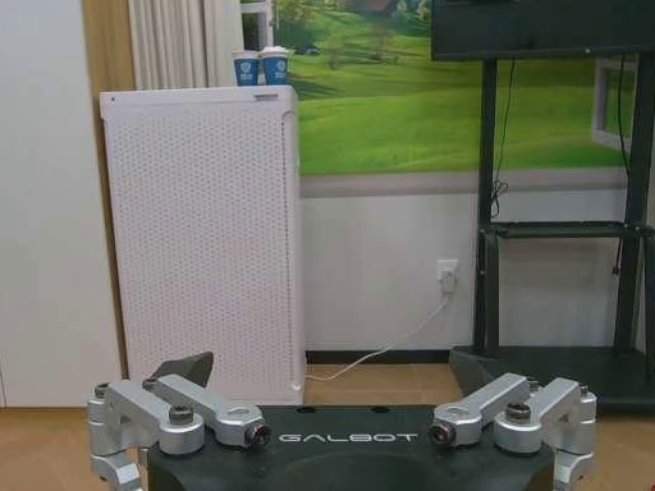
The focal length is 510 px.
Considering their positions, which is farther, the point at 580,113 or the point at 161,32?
the point at 580,113

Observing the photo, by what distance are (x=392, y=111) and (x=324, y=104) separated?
25.4 centimetres

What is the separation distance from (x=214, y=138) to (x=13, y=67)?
0.609 m

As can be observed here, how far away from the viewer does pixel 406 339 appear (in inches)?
81.58

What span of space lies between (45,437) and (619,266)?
209.0 centimetres

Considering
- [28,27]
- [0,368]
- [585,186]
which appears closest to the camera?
[28,27]

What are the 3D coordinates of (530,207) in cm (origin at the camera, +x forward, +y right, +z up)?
(195.5, 77.0, 14.3)

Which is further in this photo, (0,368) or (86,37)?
(0,368)

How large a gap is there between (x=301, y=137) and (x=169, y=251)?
0.699 m

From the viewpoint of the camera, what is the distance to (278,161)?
145.0 centimetres

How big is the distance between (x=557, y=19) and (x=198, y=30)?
1.158 meters

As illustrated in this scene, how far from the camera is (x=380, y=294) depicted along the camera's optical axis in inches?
80.15

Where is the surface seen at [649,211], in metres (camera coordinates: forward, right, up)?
(1.873, 1.166, 0.123)

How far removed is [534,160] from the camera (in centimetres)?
191.8

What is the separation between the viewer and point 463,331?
6.758ft

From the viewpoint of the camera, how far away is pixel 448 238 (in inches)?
78.11

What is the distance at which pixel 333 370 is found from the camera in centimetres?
203.4

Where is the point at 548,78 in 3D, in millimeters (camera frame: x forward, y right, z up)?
(1858, 798, 605)

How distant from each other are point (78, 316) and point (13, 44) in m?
0.818

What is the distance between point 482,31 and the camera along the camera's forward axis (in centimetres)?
160.2

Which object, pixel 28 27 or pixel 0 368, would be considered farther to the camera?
pixel 0 368

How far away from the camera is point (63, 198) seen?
1474mm

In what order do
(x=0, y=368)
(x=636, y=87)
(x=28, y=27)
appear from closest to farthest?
1. (x=28, y=27)
2. (x=0, y=368)
3. (x=636, y=87)
